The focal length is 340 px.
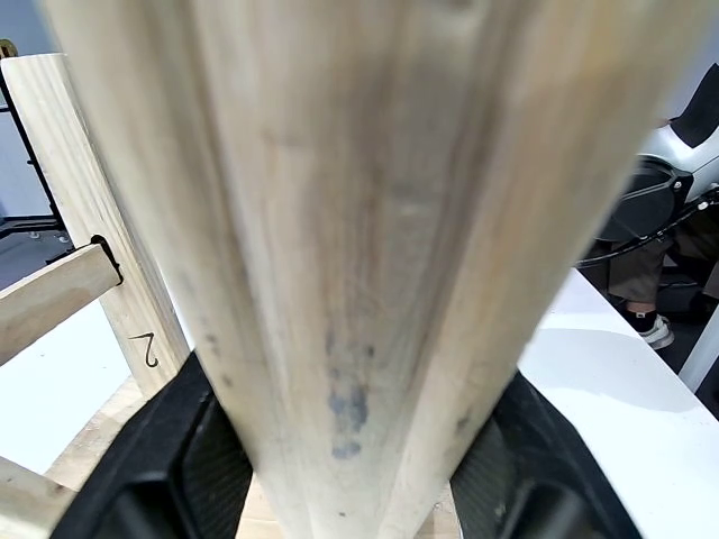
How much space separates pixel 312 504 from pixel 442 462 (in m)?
0.031

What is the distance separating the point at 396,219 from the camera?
0.037m

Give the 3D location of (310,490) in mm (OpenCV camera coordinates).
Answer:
(-10, 41, 71)

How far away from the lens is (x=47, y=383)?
0.289m

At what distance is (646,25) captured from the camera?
0.097ft

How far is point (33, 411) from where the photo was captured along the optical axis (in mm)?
264

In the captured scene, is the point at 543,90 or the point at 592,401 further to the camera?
the point at 592,401

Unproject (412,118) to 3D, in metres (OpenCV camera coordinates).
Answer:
(0.005, -0.017, 0.032)

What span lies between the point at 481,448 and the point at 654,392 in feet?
0.953

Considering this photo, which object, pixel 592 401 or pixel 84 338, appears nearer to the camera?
pixel 592 401

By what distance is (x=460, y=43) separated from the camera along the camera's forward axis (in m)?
0.029

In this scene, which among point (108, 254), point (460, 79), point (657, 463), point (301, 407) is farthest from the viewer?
point (657, 463)

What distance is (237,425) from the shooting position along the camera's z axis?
0.208 feet

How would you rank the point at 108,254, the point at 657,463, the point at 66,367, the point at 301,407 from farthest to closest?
1. the point at 66,367
2. the point at 657,463
3. the point at 108,254
4. the point at 301,407

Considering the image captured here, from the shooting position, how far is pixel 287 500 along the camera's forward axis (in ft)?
0.252

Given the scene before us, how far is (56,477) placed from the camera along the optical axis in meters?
0.219

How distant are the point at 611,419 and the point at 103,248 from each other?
326 millimetres

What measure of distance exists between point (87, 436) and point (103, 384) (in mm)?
54

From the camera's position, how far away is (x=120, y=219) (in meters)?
0.152

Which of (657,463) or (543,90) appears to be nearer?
(543,90)

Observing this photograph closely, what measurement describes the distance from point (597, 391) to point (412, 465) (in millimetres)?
270

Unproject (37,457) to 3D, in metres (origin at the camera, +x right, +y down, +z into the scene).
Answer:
(-0.221, 0.112, 0.230)

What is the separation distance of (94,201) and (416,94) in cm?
15.9
